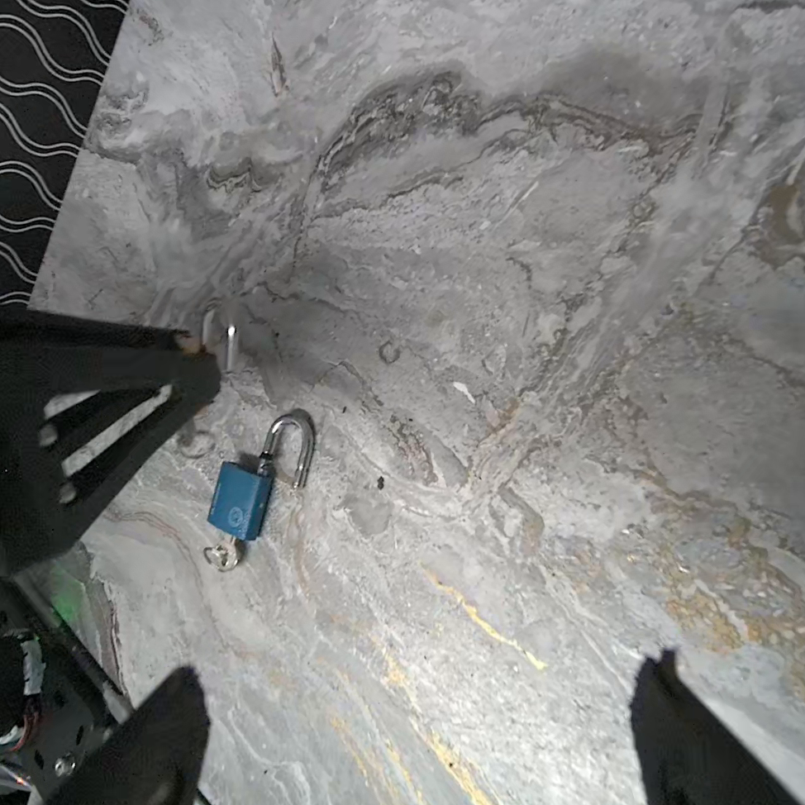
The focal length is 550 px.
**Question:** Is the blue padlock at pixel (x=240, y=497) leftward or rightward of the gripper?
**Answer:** Pretty sure it's left.

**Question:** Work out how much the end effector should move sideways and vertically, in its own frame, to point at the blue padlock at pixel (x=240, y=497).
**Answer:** Go 3.9 inches to the left and 4.3 inches down.

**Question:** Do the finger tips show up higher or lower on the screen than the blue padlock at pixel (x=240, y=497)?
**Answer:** In the 2D image, the finger tips appear lower than the blue padlock at pixel (x=240, y=497).

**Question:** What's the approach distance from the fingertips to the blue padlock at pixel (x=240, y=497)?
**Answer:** Looks like 7.6 inches.

